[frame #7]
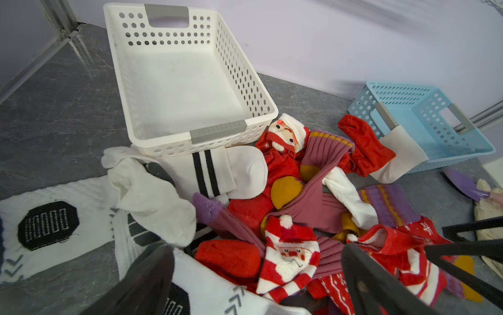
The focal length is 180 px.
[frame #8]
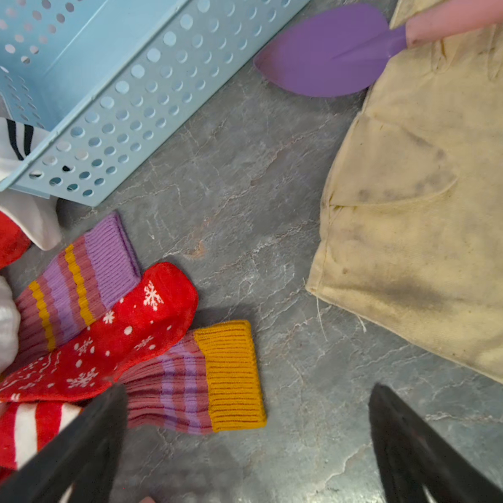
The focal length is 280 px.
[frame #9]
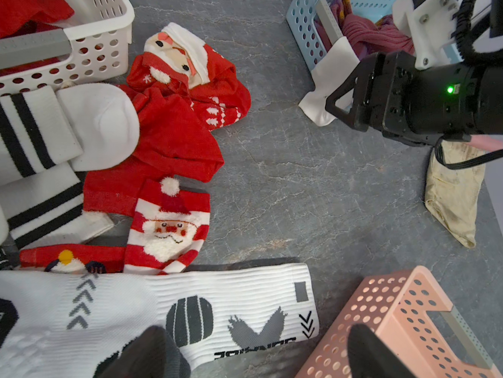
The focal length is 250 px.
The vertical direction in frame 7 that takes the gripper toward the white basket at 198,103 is up.
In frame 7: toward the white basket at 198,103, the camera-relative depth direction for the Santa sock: farther
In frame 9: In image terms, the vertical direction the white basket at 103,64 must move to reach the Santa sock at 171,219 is down.
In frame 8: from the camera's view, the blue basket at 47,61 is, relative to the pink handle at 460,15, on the left.
